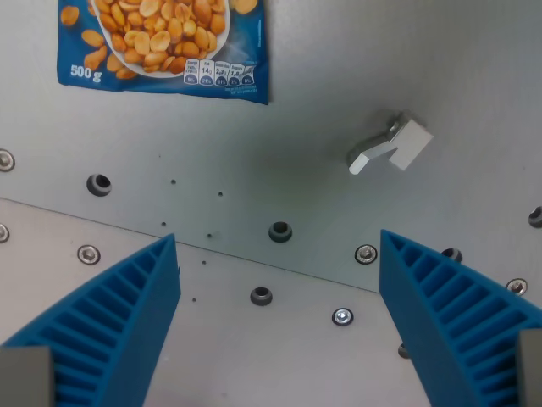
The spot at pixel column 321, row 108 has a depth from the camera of 29 centimetres.
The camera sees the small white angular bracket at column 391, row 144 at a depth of 29 centimetres.
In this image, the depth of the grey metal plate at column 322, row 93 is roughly 29 centimetres.
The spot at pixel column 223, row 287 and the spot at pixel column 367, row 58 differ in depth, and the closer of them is the spot at pixel column 367, row 58.
